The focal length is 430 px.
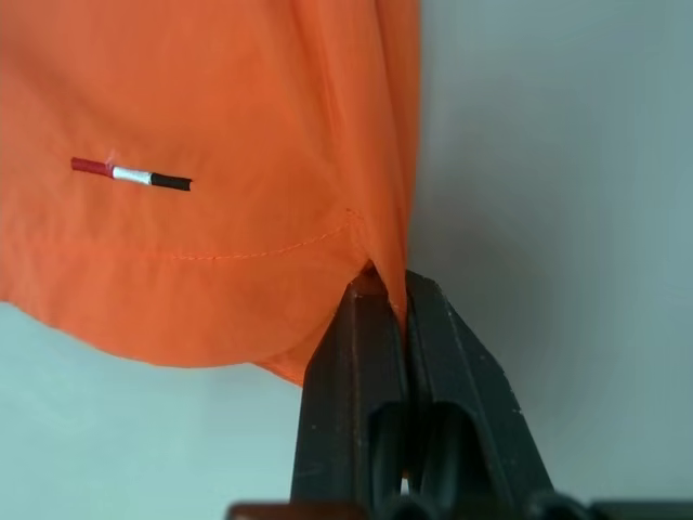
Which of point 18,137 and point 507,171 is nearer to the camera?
point 507,171

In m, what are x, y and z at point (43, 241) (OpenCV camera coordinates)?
(-0.102, -0.007, 0.144)

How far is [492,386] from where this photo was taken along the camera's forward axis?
0.063 meters

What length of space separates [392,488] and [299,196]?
0.219 ft

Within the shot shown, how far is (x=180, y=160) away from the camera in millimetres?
124

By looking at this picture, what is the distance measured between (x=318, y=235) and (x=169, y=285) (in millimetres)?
53

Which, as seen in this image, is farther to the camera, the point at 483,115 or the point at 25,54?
the point at 25,54

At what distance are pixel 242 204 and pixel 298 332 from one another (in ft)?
0.122

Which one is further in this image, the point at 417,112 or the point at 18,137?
the point at 18,137

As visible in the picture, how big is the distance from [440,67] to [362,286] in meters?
0.054

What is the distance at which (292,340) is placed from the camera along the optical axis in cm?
10.6

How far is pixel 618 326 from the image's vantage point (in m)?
0.093

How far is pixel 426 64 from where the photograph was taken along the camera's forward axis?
9.5 cm

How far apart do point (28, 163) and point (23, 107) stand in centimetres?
1.8

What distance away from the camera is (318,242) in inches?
3.98

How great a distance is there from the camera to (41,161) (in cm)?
14.2

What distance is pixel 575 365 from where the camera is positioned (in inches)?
3.76

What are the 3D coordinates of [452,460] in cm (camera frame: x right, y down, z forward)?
(1.6, 3.0, 6.2)

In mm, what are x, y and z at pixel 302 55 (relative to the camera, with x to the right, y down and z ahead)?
(-9, -42, 88)

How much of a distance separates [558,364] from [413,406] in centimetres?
4.9

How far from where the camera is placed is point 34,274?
147 millimetres
